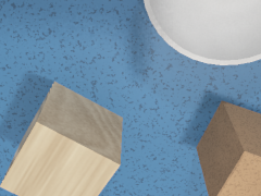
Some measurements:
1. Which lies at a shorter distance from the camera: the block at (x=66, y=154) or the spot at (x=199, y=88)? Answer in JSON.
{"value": "block at (x=66, y=154)"}
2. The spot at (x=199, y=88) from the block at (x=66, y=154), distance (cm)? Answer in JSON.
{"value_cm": 10}
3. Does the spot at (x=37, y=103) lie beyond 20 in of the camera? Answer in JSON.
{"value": false}
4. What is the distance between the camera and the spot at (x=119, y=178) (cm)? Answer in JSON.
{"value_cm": 30}
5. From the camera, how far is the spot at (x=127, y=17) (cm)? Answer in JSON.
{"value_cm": 24}
